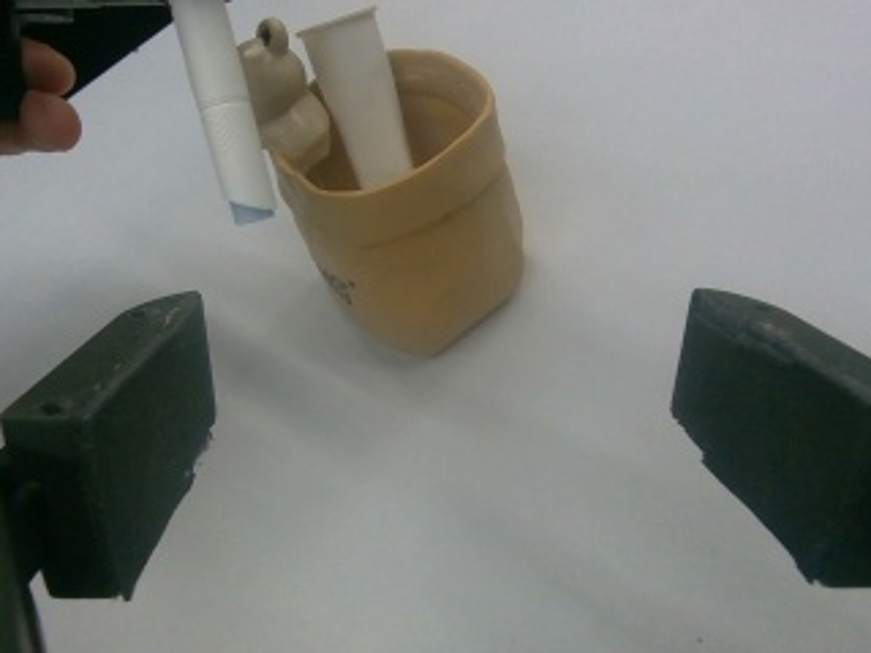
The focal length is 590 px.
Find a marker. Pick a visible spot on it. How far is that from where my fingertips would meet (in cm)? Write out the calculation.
Where the fingertips would meet: pixel (448, 372), depth ≈ 11.2 cm
Marker: pixel (200, 42), depth ≈ 13.8 cm
Ahead = object depth − fingertip depth = 13.8 − 11.2 = 2.6 cm
Right of the fingertips ≈ -5.6 cm
Down from the fingertips ≈ -7.6 cm
Straight-line distance = √(ahead² + right² + down²) = √(2.6² + (-5.6)² + (-7.6)²) = 9.8 cm
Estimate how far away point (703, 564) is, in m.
0.148
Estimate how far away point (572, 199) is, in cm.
24.1
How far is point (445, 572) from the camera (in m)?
0.164
